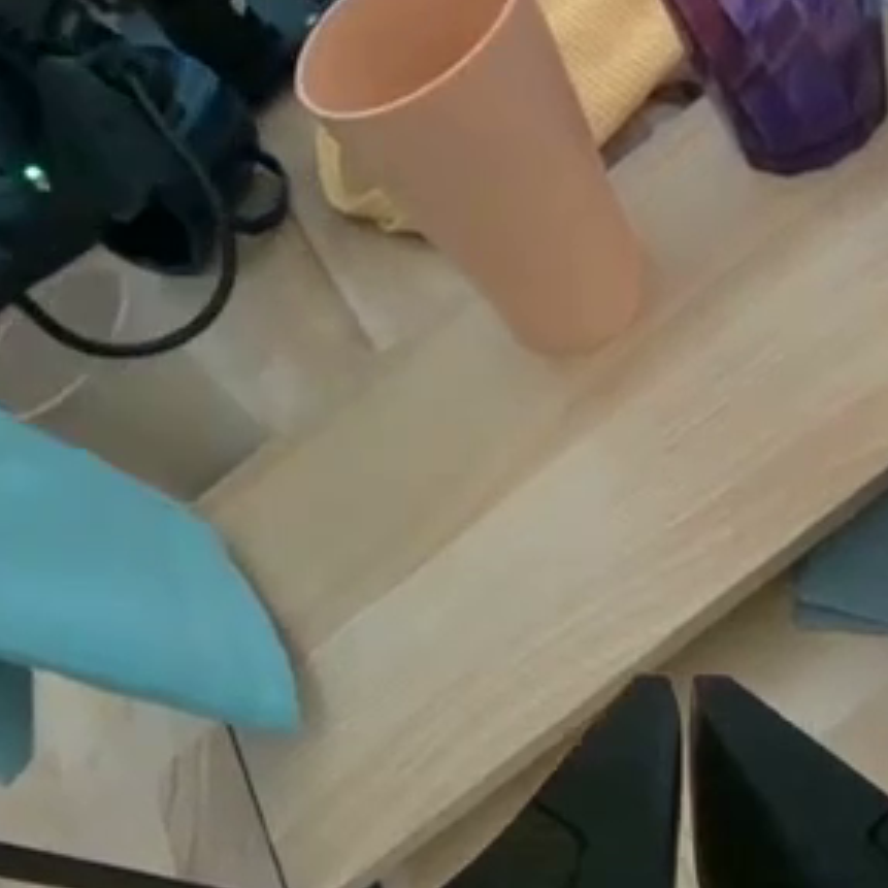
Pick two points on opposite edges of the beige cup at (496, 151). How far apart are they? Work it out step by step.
Physical size: about 6.4 cm
Edges: (408, 214), (575, 96)
Size in pixels = sqrt((575 - 408)^2 + (214 - 96)^2) = 204 px
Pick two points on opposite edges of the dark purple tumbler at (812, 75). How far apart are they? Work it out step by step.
Physical size: about 6.7 cm
Edges: (700, 75), (883, 75)
Size in pixels = 883 - 700 = 183 px
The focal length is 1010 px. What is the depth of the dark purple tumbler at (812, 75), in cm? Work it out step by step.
Depth = focal length * physical size / size in pixels = 1010 * 6.7 / 183 = 37.0 cm
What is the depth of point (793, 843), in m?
0.070
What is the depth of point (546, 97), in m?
0.306
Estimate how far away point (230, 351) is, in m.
0.557
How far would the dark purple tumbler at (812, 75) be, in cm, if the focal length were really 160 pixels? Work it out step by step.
Depth = focal length * physical size / size in pixels = 160 * 6.7 / 183 = 5.9 cm
